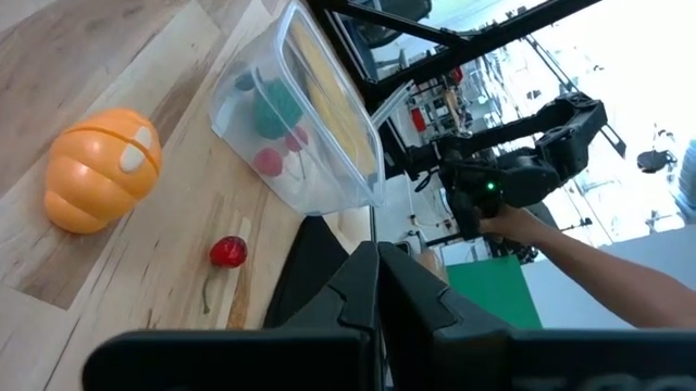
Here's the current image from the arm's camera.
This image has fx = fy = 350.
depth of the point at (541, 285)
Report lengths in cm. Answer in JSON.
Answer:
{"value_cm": 286.1}
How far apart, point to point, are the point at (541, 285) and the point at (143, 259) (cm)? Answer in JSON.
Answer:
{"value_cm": 322.3}
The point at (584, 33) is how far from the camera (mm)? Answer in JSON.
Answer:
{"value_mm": 3514}
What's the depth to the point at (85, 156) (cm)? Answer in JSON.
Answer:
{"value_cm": 15.5}
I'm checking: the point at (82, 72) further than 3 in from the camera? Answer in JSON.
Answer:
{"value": true}
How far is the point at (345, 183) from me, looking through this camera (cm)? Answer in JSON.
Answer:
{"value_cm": 29.2}
